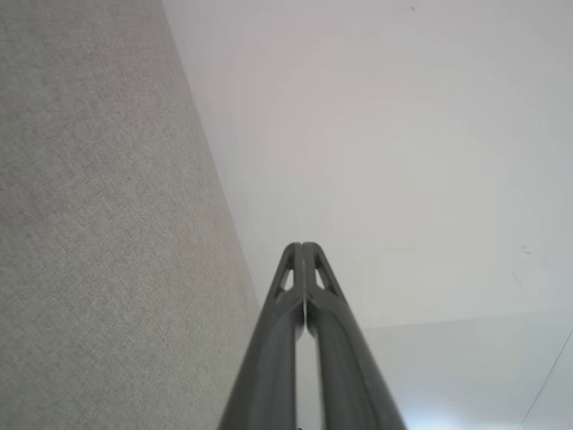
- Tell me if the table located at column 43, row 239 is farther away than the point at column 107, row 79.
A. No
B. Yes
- A
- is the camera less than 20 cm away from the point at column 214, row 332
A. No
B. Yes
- A
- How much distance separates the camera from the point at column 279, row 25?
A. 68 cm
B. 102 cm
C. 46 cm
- C
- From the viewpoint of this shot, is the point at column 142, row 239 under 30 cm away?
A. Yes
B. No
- A
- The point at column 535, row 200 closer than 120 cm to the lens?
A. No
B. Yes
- B
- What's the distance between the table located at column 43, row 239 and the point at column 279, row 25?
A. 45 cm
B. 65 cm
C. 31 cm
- A
